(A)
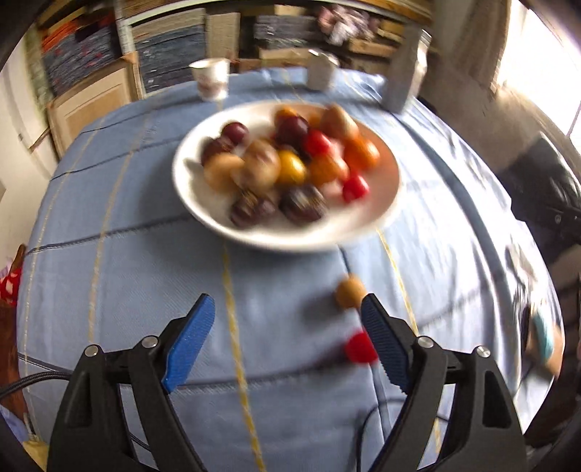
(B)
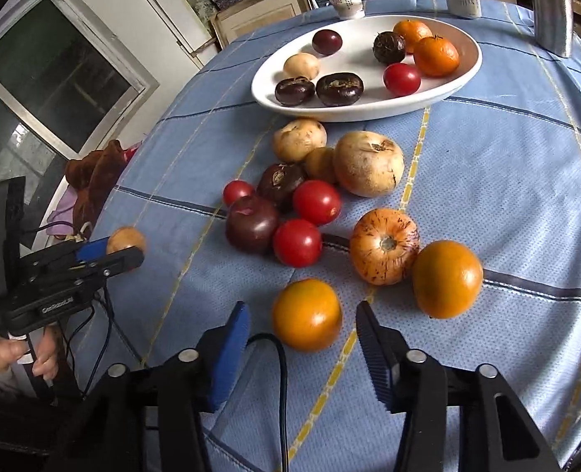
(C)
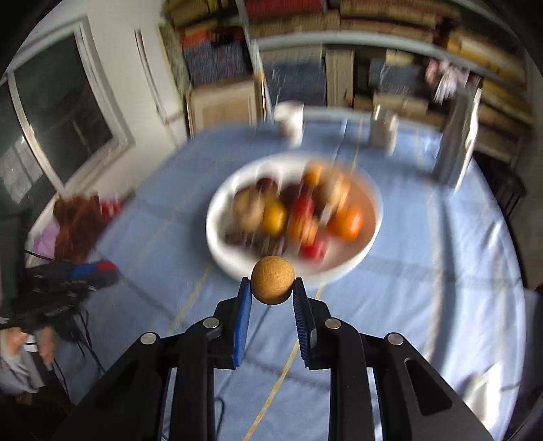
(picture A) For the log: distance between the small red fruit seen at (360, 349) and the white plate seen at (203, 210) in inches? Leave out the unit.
6.8
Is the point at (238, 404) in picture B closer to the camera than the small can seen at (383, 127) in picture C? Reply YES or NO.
YES.
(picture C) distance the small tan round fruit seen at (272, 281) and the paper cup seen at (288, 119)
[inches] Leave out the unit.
17.5
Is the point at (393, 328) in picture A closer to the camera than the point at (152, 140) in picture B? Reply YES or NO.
YES.
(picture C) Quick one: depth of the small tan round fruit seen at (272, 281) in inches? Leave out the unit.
4.3
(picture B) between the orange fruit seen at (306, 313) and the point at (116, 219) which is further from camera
point at (116, 219)
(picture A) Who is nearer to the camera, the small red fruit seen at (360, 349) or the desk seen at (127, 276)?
small red fruit
